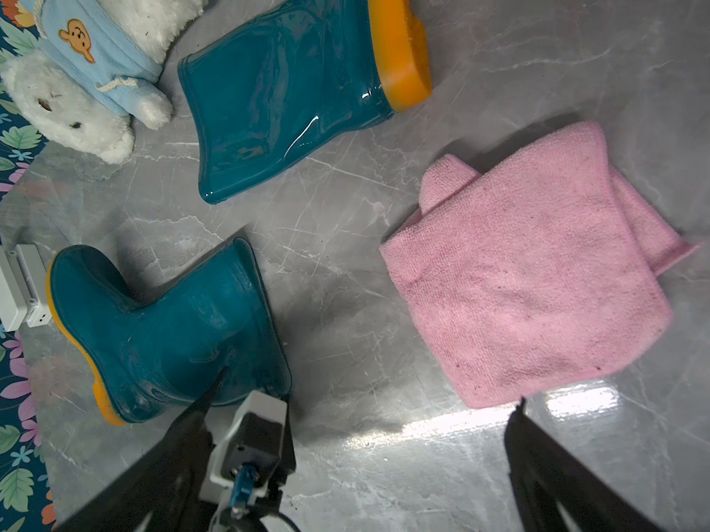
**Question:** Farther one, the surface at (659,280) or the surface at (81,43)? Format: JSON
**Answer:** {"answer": "surface at (81,43)"}

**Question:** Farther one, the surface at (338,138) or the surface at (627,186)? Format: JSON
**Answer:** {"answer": "surface at (338,138)"}

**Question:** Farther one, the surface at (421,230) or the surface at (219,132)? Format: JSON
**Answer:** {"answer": "surface at (219,132)"}

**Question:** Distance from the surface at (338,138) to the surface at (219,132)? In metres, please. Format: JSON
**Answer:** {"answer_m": 0.137}

